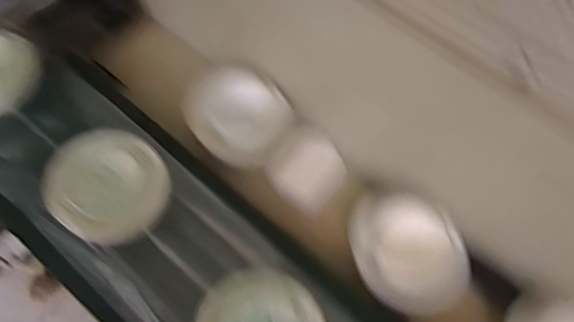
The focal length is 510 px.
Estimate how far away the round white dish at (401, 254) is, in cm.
55.0
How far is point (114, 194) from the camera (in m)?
0.497
